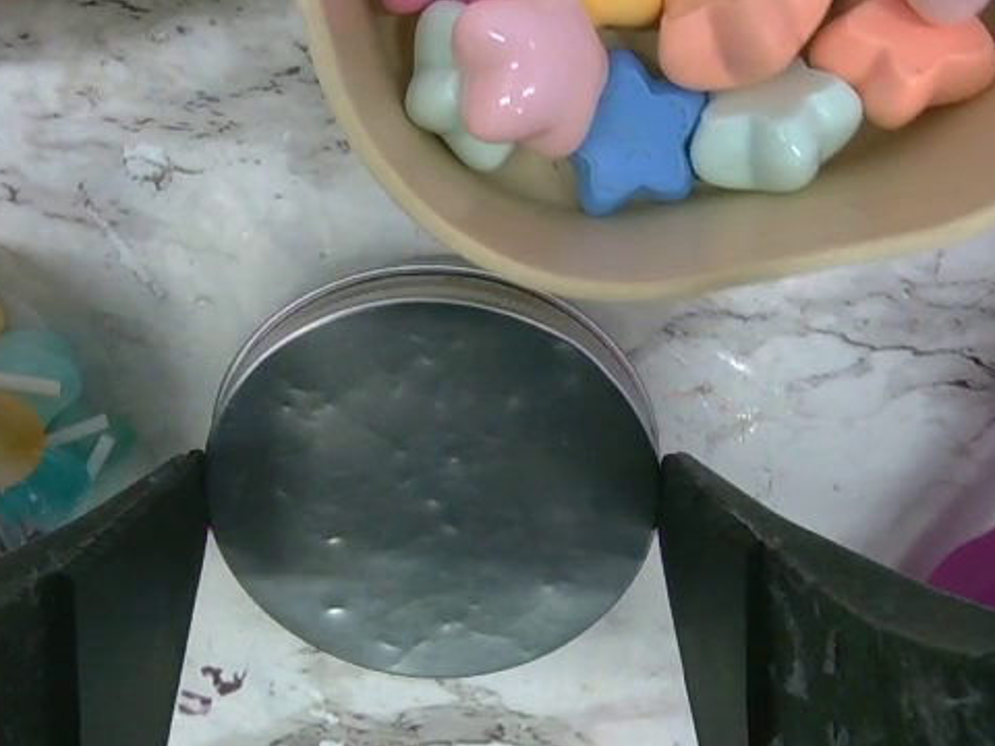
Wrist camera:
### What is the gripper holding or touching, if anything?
A round metal lid

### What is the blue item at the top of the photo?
A star-shaped piece

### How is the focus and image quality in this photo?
The image is a little soft and grainy, but the main objects are easy to make out.

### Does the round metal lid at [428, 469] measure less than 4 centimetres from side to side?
No.

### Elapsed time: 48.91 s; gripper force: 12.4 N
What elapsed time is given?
The elapsed time given is 48.91 s.

